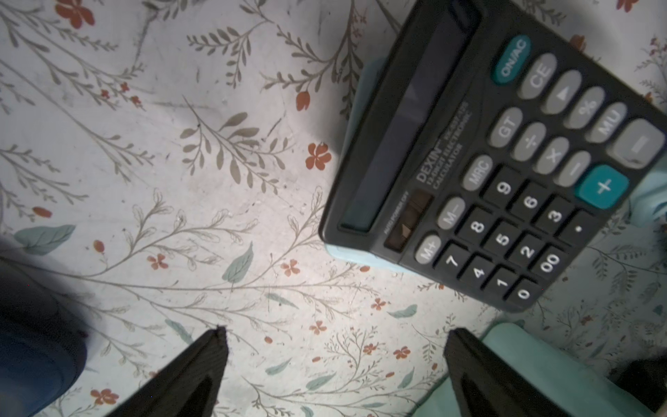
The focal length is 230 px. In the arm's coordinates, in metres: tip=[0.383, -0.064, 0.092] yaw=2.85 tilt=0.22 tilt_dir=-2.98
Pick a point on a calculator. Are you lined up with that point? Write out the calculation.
Calculator: at (501, 149)
Where the gripper would land: (310, 241)
Error right in the image: about 0.087 m
Error up in the image: about 0.065 m
Image right, in the arm's axes = (cos(yaw), sin(yaw)) = (cos(2.85), sin(2.85)) = (-0.958, 0.287)
Image up, in the arm's axes = (-sin(yaw), cos(yaw)) = (-0.287, -0.958)
Move = error right * image right + error up * image up = 0.087 * (-0.958, 0.287) + 0.065 * (-0.287, -0.958) = (-0.102, -0.037) m
New position = tip + move = (0.383, -0.064) + (-0.102, -0.037) = (0.281, -0.101) m
Distance to move = sqrt((-0.102)^2 + (-0.037)^2) = 0.109 m
Lined up (within 0.02 m)? 0.109 >= 0.02, so no
